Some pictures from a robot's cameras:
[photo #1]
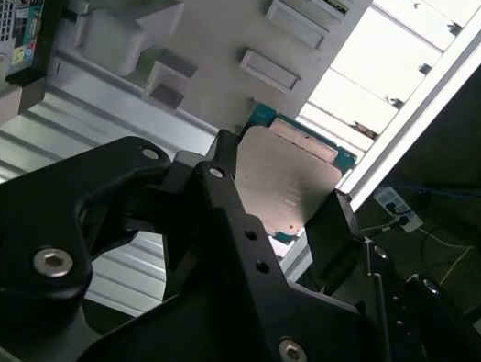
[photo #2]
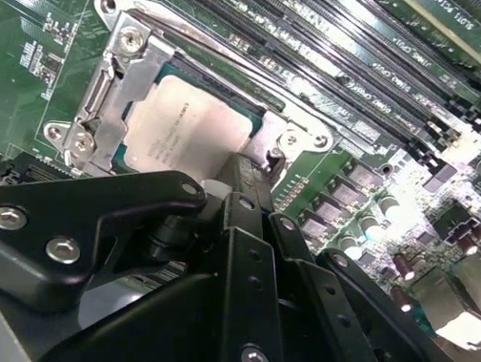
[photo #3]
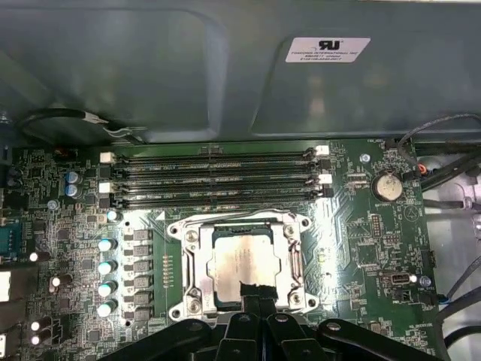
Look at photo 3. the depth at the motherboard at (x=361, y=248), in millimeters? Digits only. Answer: 222
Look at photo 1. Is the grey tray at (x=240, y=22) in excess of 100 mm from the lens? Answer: Yes.
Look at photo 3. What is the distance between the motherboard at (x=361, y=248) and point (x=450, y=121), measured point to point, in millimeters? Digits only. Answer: 113
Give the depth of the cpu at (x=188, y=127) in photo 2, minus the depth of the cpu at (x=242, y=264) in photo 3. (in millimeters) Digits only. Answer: -58
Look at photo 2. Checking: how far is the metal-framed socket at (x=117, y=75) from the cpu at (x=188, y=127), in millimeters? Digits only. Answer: 32
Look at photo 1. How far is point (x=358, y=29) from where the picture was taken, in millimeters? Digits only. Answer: 330
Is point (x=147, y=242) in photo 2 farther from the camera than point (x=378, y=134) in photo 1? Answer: No.
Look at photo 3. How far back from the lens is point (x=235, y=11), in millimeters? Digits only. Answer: 97
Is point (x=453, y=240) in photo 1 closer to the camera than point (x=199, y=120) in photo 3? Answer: No.
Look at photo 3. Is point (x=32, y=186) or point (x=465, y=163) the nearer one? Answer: point (x=32, y=186)
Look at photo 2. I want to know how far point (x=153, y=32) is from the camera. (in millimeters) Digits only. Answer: 133
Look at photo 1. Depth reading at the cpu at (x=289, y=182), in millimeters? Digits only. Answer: 147
